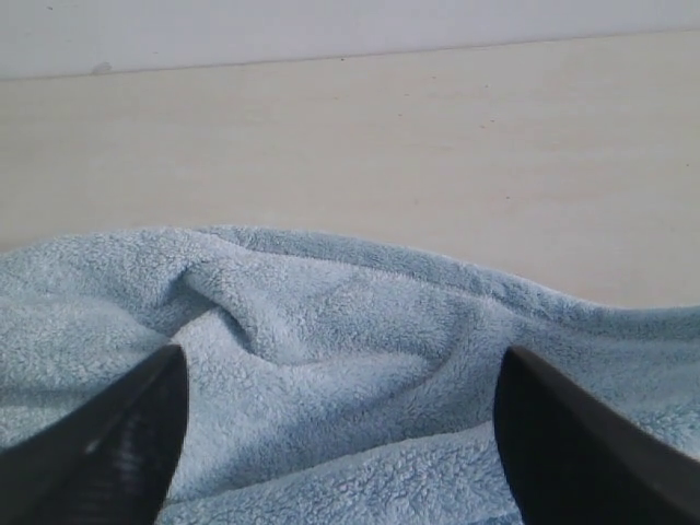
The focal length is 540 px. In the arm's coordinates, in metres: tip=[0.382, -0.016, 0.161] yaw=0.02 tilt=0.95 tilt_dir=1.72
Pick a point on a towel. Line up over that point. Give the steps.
Towel: pixel (343, 356)
Where the gripper would land: (401, 500)
Gap right in the image ≈ -0.029 m
Gap up in the image ≈ 0.075 m
Image right, in the arm's axes = (cos(yaw), sin(yaw)) = (cos(0.02), sin(0.02)) = (1.000, 0.020)
Image up, in the arm's axes = (-sin(yaw), cos(yaw)) = (-0.020, 1.000)
Move = gap right × image right + gap up × image up = -0.029 × (1.000, 0.020) + 0.075 × (-0.020, 1.000) = (-0.031, 0.074) m
Target = tip + move = (0.382, -0.016) + (-0.031, 0.074) = (0.351, 0.058) m
Length of the move = √((-0.031)² + 0.074²) = 0.080 m
Already lined up (within 0.02 m)? 0.080 ≥ 0.02, so no
